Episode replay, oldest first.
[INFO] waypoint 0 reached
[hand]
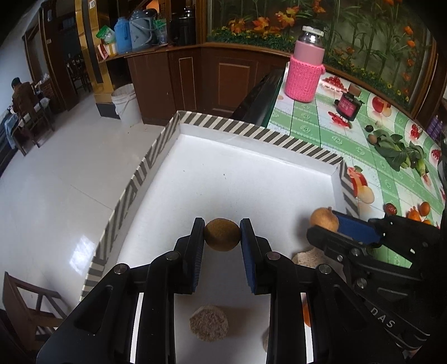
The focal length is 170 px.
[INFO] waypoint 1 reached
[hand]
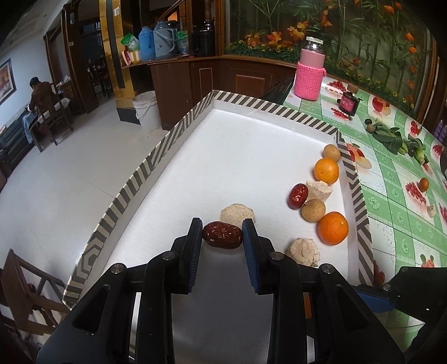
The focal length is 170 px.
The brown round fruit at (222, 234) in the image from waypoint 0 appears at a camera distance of 4.2 in.
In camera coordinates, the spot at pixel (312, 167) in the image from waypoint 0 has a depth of 8.1 in.
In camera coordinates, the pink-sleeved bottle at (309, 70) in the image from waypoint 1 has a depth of 13.2 in.
